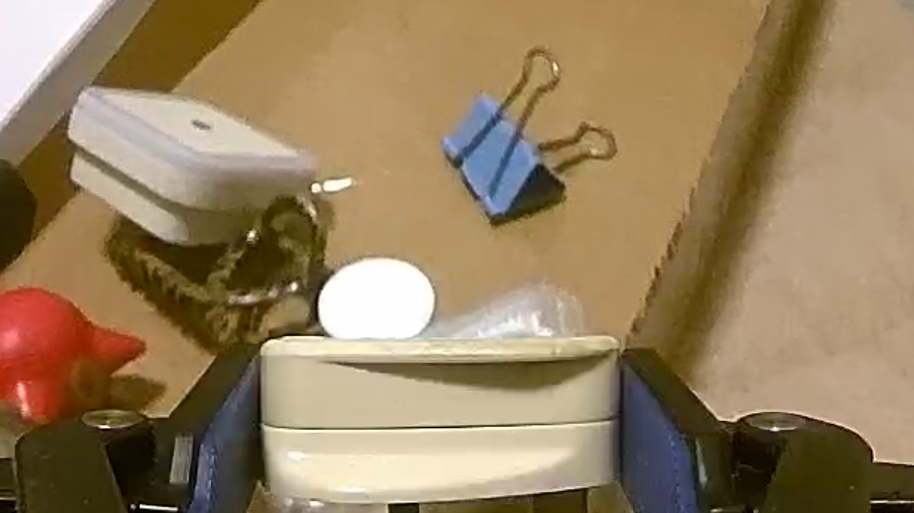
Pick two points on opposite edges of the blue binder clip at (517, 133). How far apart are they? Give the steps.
Real size ≈ 4.2 cm
Edge pixels: (488, 95), (564, 194)
Size in the image = √((564 - 488)² + (194 - 95)²) = 125 px
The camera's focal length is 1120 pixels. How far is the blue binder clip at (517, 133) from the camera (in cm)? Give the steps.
Depth = focal length × real size / size in the image = 1120 × 4.2 / 125 = 37.6 cm
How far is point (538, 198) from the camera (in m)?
0.35
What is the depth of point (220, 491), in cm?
10.2
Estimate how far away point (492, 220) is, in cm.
35.2
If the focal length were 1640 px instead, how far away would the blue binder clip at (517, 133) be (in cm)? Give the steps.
Depth = focal length × real size / size in the image = 1640 × 4.2 / 125 = 55.1 cm
